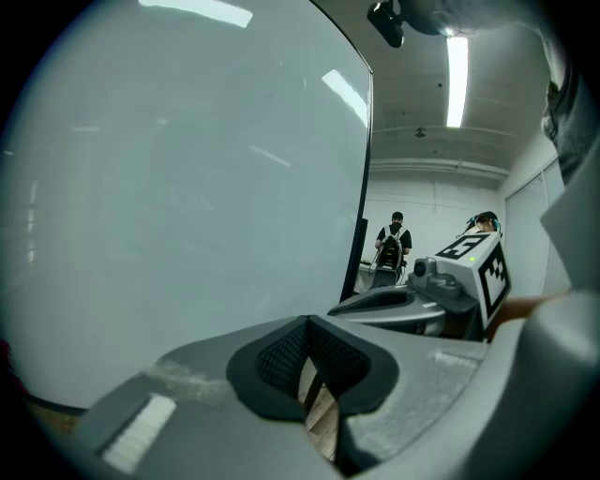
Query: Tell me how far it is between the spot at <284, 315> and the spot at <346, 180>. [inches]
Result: About 10.5 in, straight-line.
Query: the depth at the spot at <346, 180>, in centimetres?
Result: That's 25.8 cm.
